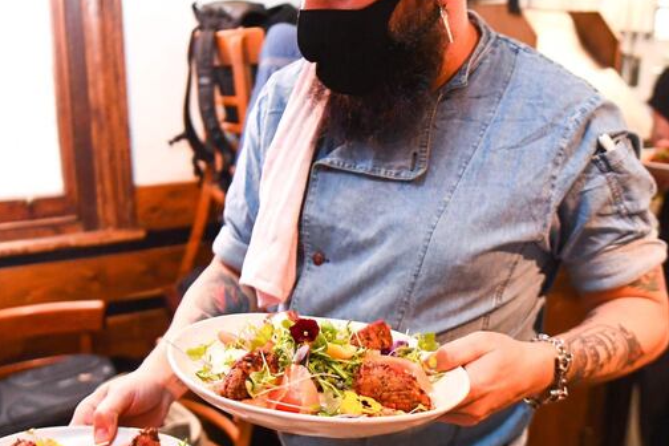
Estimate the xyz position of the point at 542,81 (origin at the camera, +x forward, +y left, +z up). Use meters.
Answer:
(1.11, -0.32, 0.22)

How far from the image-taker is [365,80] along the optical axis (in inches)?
42.0

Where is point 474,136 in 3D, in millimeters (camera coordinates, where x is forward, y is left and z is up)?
(1087, -211, 130)

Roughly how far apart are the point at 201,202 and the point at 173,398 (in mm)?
1572

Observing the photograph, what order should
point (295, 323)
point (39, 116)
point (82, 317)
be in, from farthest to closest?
point (39, 116)
point (82, 317)
point (295, 323)

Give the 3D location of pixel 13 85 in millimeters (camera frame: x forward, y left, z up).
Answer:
(2244, 958, 411)

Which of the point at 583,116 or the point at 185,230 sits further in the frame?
the point at 185,230

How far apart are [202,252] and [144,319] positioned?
0.32 meters

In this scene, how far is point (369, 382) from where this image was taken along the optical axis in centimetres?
93

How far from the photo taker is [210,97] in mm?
2386

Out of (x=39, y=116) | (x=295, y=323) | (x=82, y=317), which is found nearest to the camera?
(x=295, y=323)

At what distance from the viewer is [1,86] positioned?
7.28ft

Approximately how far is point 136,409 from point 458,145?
60 cm

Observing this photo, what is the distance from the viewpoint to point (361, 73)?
1.06 m

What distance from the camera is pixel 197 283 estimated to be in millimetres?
1251

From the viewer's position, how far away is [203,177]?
258cm

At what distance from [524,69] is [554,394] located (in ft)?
1.63

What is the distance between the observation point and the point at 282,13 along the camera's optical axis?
86.2 inches

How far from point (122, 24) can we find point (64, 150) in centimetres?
44

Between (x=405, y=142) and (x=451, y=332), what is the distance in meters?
0.30

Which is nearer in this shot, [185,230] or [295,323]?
[295,323]

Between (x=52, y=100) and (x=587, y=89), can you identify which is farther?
(x=52, y=100)

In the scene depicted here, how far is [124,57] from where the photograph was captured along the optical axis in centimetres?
233
